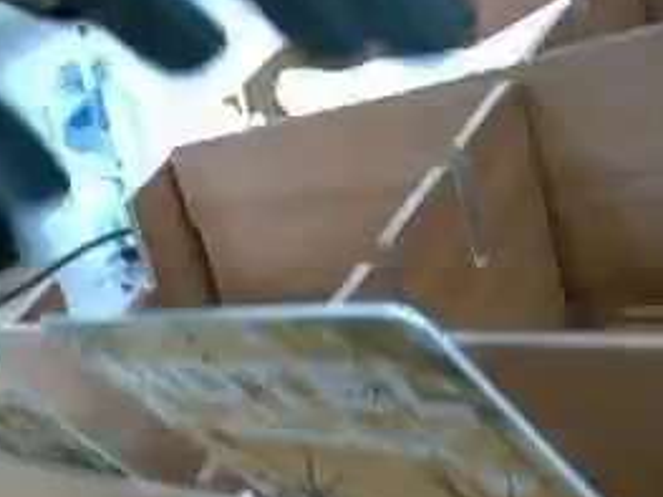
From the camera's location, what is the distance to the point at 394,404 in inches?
3.73

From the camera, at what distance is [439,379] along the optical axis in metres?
0.09

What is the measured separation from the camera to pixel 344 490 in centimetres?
12.0

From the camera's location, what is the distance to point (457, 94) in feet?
0.69

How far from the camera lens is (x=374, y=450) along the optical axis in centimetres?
10.6

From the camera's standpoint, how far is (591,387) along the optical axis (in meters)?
0.13

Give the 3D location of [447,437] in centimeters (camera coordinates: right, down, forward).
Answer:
(1.0, 1.7, 9.6)

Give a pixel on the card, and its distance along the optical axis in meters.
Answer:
(326, 404), 0.101 meters

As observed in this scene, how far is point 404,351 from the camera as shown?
0.09 m

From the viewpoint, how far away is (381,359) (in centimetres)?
8.9
